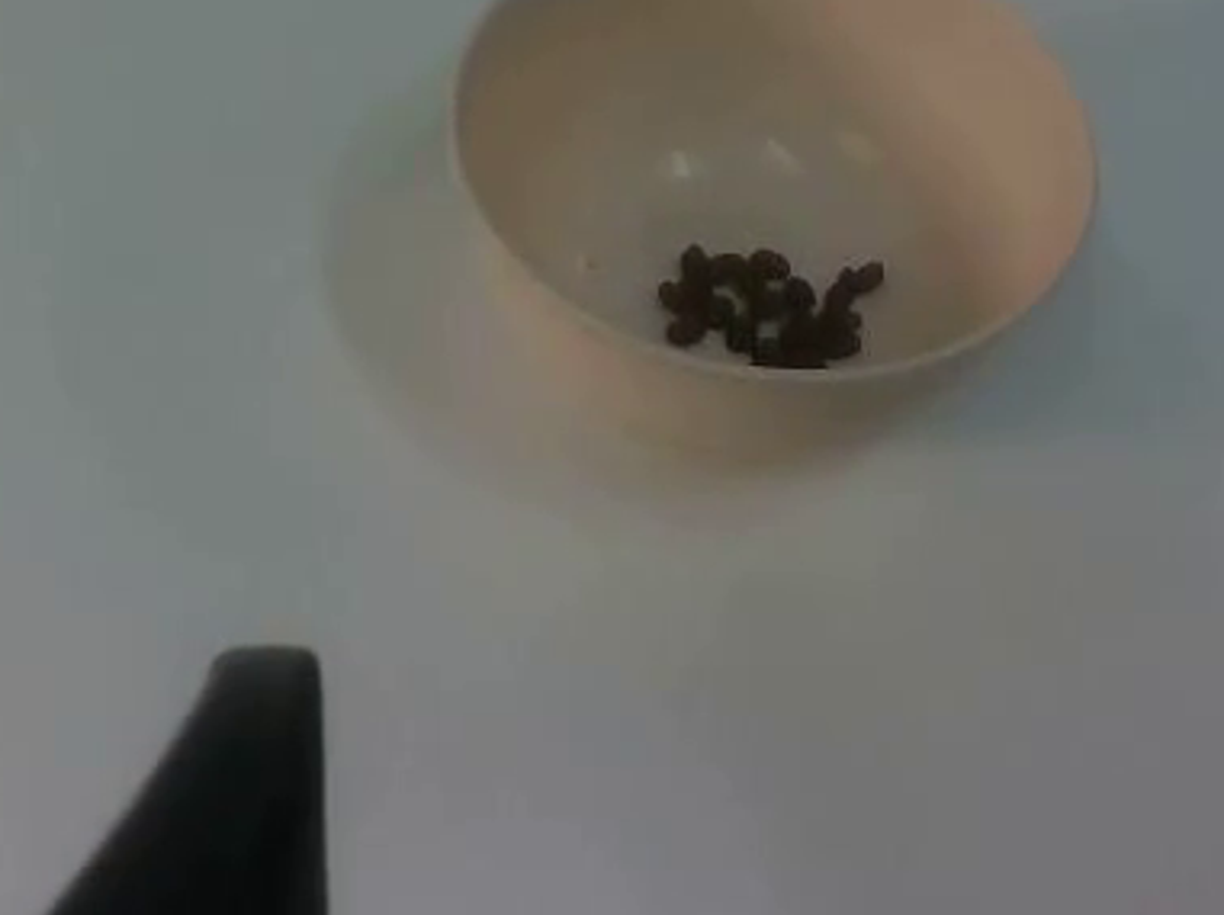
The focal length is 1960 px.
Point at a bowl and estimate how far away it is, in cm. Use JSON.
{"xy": [724, 81], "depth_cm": 52.0}
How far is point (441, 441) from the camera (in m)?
0.473
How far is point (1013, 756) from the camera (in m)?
0.422
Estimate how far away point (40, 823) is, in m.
0.410
